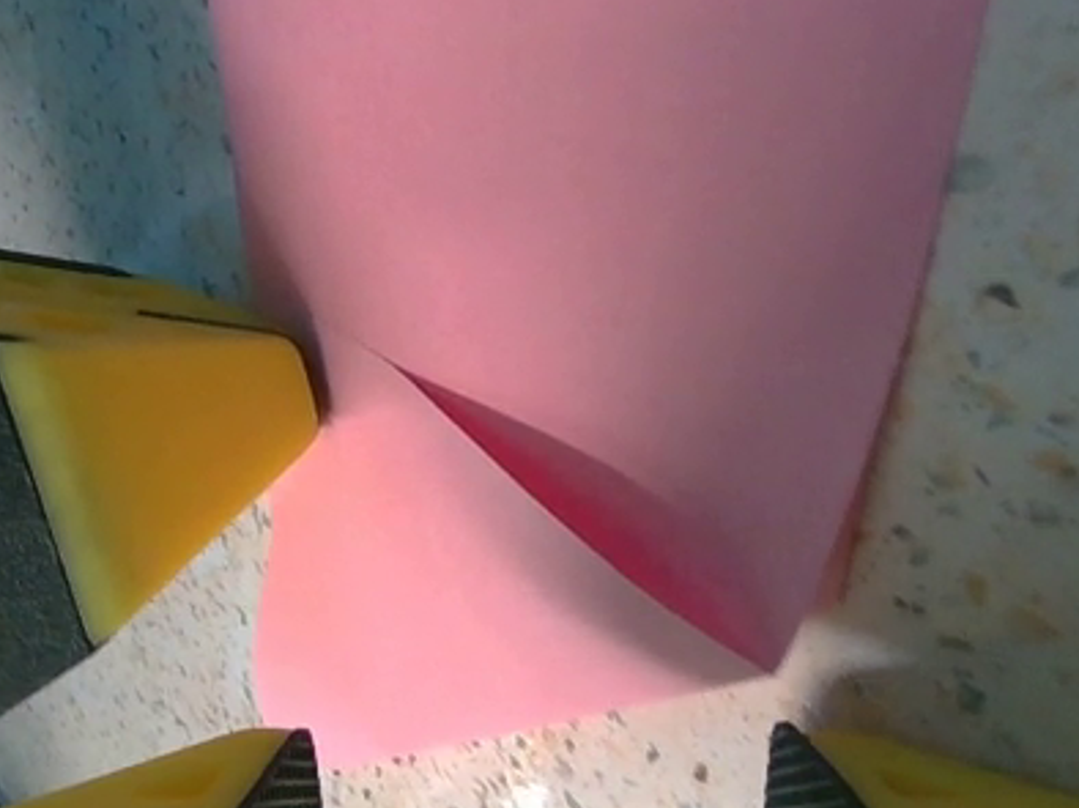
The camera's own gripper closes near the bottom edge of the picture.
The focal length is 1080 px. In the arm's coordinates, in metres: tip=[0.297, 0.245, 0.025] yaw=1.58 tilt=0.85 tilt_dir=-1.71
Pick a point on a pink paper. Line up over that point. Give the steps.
Pink paper: at (595, 4)
Spot straight below the gripper: (690, 691)
Offset right in the picture ≈ -0.012 m
Offset up in the picture ≈ 0.064 m
Picture right, in the arm's axes = (cos(yaw), sin(yaw)) = (cos(1.58), sin(1.58)) = (-0.009, 1.000)
Picture up, in the arm's axes = (-sin(yaw), cos(yaw)) = (-1.000, -0.009)
Move = offset right × picture right + offset up × picture up = -0.012 × (-0.009, 1.000) + 0.064 × (-1.000, -0.009) = (-0.064, -0.013) m
Target = tip + move = (0.297, 0.245) + (-0.064, -0.013) = (0.233, 0.232) m
Distance to move = √((-0.064)² + (-0.013)²) = 0.065 m
Lined up before the move (within 0.02 m)? 0.065 ≥ 0.02, so no
